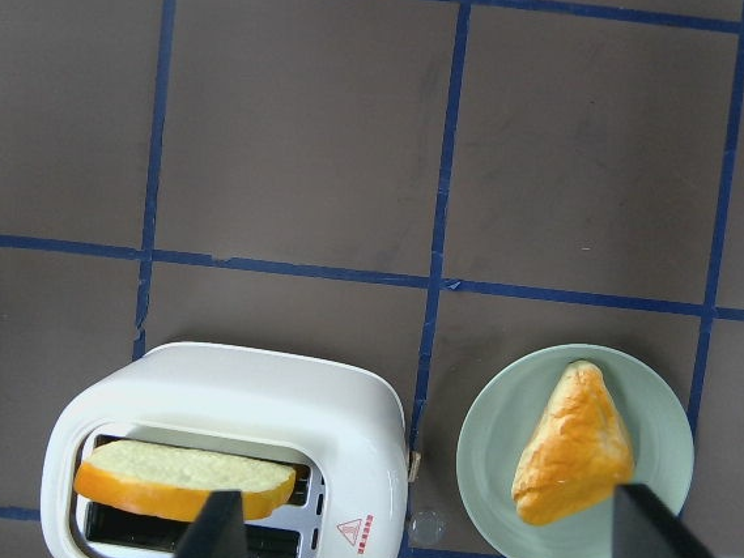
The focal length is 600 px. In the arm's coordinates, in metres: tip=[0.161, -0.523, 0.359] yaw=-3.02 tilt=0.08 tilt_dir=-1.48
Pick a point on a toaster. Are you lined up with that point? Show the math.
Toaster: pixel (319, 417)
Going straight down, the gripper lands at: (394, 343)
Offset right in the picture ≈ -0.050 m
Offset up in the picture ≈ -0.027 m
Picture right, in the arm's axes = (cos(yaw), sin(yaw)) = (cos(-3.02), sin(-3.02)) = (-0.993, -0.121)
Picture up, in the arm's axes = (-sin(yaw), cos(yaw)) = (0.121, -0.993)
Move = offset right · picture right + offset up · picture up = -0.050 · (-0.993, -0.121) + (-0.027) · (0.121, -0.993) = (0.046, 0.033) m
New position = tip + move = (0.161, -0.523) + (0.046, 0.033) = (0.207, -0.490) m
Distance to move = √(0.046² + 0.033²) = 0.057 m
Lined up (within 0.02 m)? 0.057 ≥ 0.02, so no
